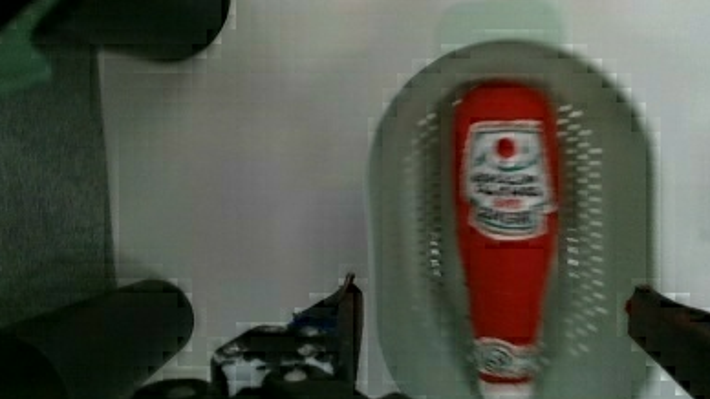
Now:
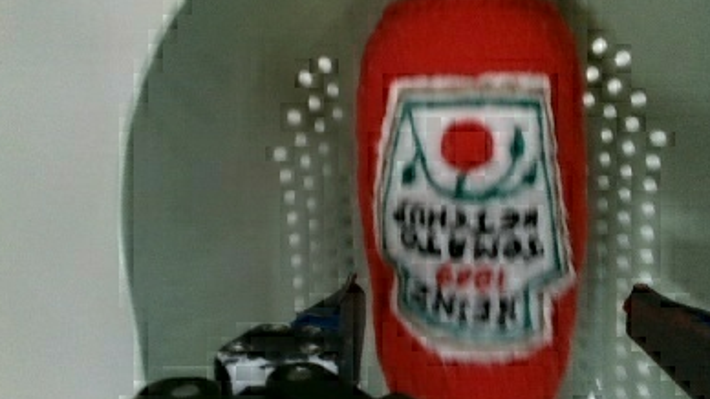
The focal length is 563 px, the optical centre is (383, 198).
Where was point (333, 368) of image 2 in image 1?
on the gripper
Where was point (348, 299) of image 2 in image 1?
on the gripper
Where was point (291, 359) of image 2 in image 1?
on the gripper
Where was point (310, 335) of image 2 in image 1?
on the gripper
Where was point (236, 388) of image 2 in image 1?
on the gripper
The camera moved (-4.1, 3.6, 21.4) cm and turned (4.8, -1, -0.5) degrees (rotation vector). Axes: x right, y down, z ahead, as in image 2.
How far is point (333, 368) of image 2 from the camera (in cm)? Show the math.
Same point in image 1: it moves with the camera, so can't triangulate
Estimated depth: about 10.8 cm
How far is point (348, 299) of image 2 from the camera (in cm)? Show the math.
Same point in image 1: it moves with the camera, so can't triangulate
Estimated depth: about 14.5 cm
